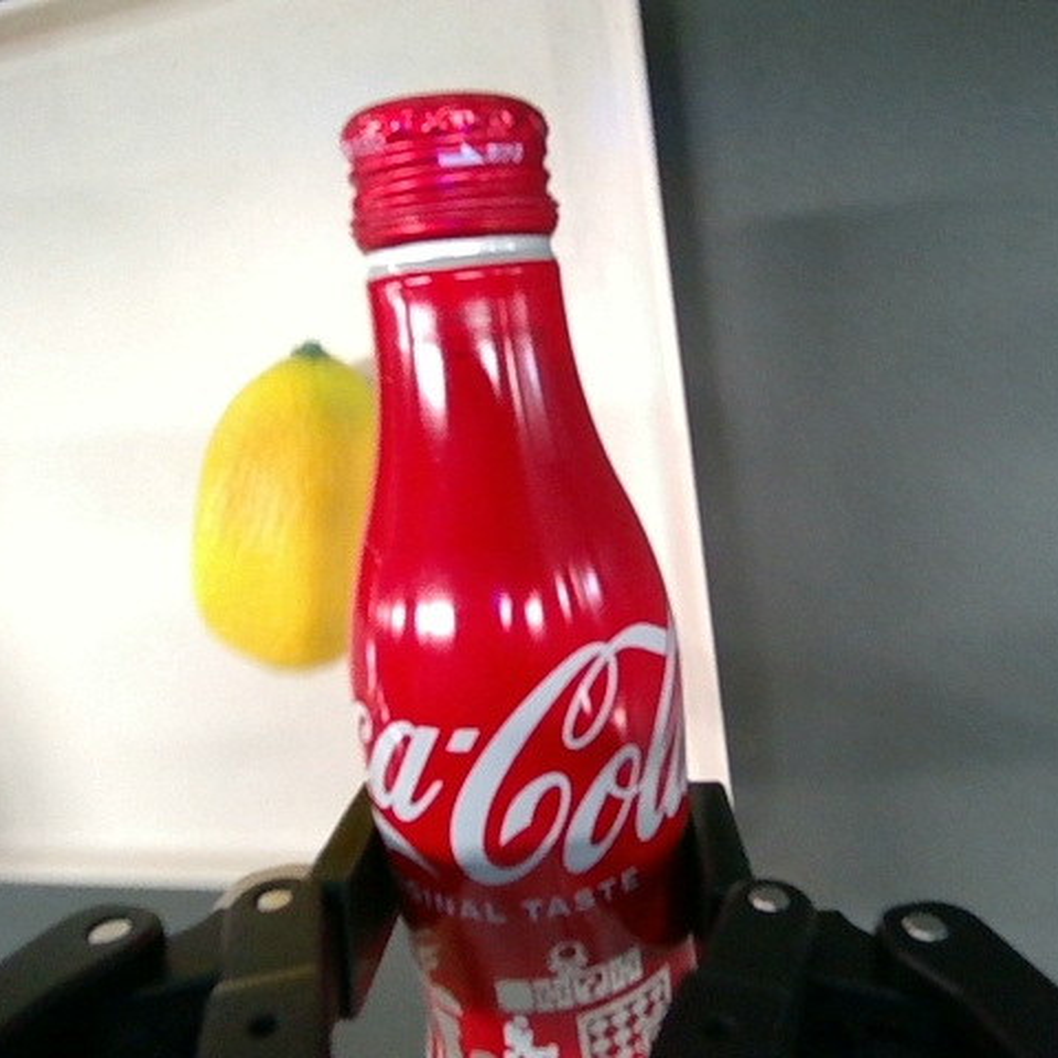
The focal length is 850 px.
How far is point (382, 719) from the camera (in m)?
0.11
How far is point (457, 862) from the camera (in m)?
0.11
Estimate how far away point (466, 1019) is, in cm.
12.3
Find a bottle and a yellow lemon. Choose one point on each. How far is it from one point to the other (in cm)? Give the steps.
Bottle: pixel (516, 662), depth ~ 10.5 cm
Yellow lemon: pixel (285, 474), depth ~ 18.5 cm
Gap across the image ~ 6.4 cm
Depth gap = 18.5 - 10.5 = 8.0 cm
Straight-line distance = sqrt(gap across the image**2 + depth gap**2) = sqrt(6.4**2 + 8.0**2) = 10.2 cm
